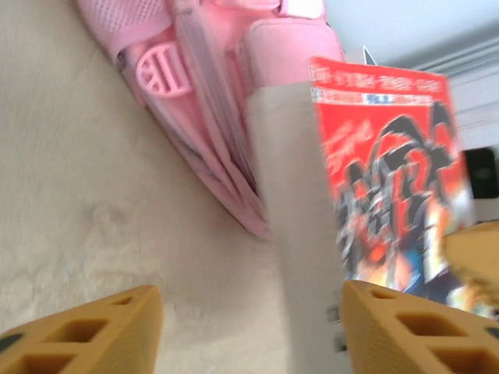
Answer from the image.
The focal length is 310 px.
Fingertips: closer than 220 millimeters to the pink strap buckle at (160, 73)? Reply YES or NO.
YES.

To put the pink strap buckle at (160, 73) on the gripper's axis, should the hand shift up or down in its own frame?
Up.

